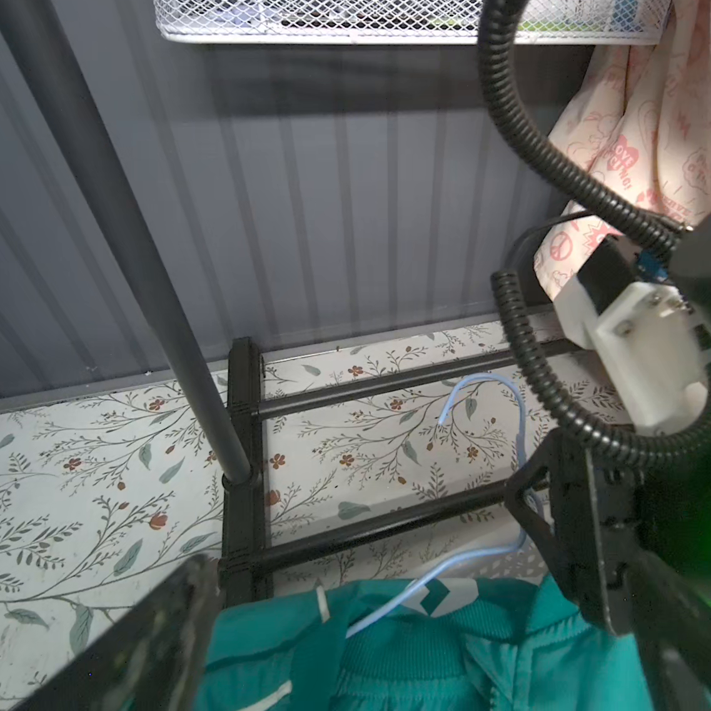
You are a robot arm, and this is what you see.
Input: Which way, left or right, should the white laundry basket located at [219, 0] be dragged across the image to reach the teal jacket located at [482, 644]? Return JSON.
Output: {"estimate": "right"}
Input: Relative to the photo, should the white laundry basket located at [219, 0] be pushed down or up so it arrives at the teal jacket located at [482, 644]? Return JSON.
Output: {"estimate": "down"}
